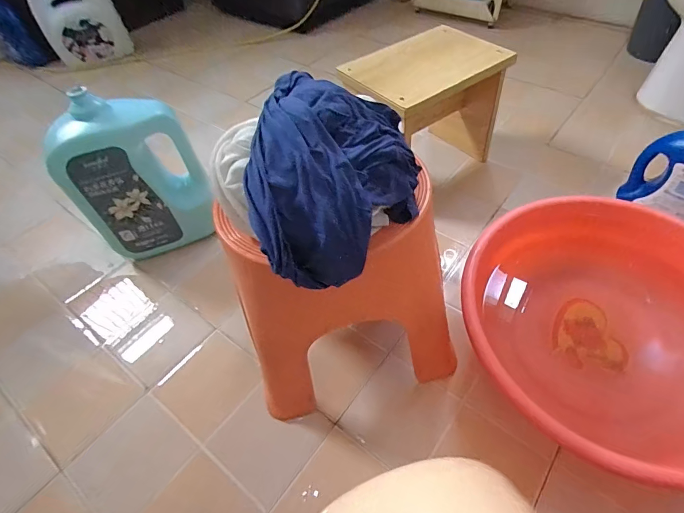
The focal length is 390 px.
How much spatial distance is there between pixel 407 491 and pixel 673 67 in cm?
133.1

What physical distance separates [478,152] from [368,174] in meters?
0.716

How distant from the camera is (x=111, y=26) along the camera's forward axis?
1620 mm

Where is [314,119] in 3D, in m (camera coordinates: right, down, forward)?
(-0.025, -0.137, 0.393)

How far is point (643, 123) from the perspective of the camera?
1049 millimetres

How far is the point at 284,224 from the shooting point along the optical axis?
36.4 cm

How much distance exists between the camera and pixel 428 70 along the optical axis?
0.776m

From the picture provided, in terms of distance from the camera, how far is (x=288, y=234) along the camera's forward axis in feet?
1.200

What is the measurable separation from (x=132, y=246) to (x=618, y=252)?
0.962 m

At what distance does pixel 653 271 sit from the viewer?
2.068 feet

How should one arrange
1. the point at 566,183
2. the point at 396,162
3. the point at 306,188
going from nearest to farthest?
1. the point at 306,188
2. the point at 396,162
3. the point at 566,183

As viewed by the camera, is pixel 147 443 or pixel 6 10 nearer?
pixel 147 443

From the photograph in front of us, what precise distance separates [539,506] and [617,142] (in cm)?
95.0

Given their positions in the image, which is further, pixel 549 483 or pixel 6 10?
pixel 6 10

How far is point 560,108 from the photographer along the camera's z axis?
1.108 metres

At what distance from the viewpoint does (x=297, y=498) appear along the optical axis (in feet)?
1.937

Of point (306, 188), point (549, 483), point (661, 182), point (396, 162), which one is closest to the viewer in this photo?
point (306, 188)

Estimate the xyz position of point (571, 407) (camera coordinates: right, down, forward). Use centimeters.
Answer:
(36.4, 23.8, 58.5)

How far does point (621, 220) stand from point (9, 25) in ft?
7.097

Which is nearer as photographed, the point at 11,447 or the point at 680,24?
the point at 11,447

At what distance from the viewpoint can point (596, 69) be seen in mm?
1255

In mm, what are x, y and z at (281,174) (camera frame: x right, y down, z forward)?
(-55, -77, 377)

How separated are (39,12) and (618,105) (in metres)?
2.015
